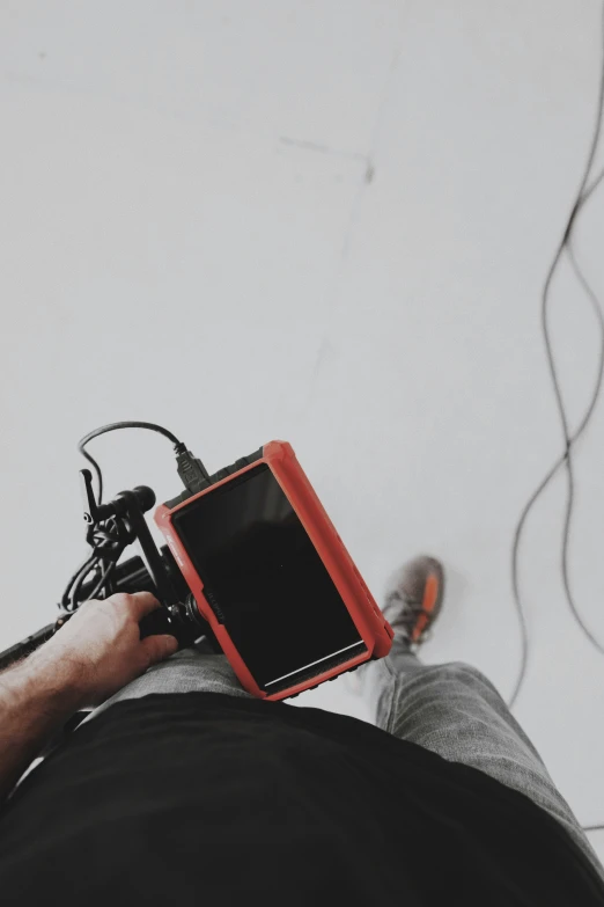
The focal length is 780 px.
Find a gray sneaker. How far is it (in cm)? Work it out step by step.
Location: (410, 606)
Edges: (356, 694), (436, 560)
Apparent size = √((436 - 356)² + (694 - 560)²) = 156 px
Real size ≈ 27.0 cm
Distance = focal length × real size / apparent size = 780 × 27.0 / 156 = 135.0 cm
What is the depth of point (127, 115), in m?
1.27
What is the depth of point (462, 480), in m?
1.33
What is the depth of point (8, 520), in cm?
135.2
